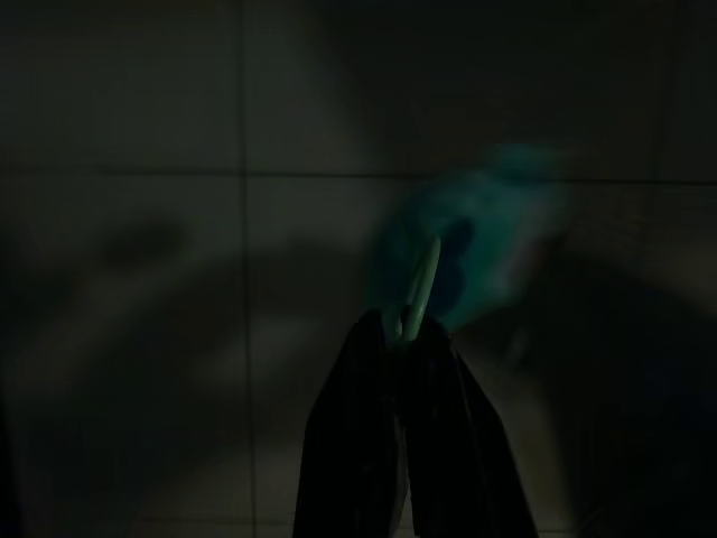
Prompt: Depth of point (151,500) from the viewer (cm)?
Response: 83.3 cm

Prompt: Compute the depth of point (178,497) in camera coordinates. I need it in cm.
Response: 82.2 cm

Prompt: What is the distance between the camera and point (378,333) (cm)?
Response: 9.1 cm

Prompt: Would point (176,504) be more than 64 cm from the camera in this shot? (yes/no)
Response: Yes

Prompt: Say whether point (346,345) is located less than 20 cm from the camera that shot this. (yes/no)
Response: Yes

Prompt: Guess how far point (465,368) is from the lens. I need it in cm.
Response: 8.3 cm

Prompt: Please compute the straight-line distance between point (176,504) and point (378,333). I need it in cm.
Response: 91.4 cm

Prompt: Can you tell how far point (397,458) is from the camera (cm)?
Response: 7.4 cm

